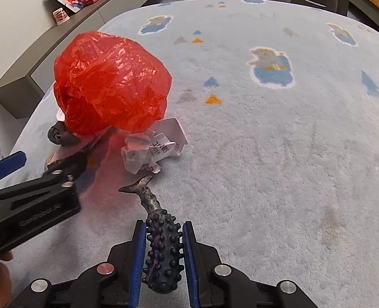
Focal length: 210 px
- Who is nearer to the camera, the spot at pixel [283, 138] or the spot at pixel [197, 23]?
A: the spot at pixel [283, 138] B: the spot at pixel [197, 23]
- A
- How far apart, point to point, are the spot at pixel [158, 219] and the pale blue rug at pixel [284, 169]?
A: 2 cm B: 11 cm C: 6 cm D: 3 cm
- B
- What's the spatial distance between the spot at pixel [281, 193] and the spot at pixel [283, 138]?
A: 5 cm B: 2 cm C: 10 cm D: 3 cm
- A
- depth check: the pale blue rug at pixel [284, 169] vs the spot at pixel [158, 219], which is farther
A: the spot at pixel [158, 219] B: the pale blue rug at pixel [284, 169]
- B
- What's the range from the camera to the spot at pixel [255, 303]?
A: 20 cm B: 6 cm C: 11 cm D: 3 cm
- B
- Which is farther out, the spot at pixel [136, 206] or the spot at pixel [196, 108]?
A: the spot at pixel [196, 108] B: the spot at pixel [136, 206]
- A
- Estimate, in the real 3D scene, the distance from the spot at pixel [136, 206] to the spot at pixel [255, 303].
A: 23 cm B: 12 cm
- B
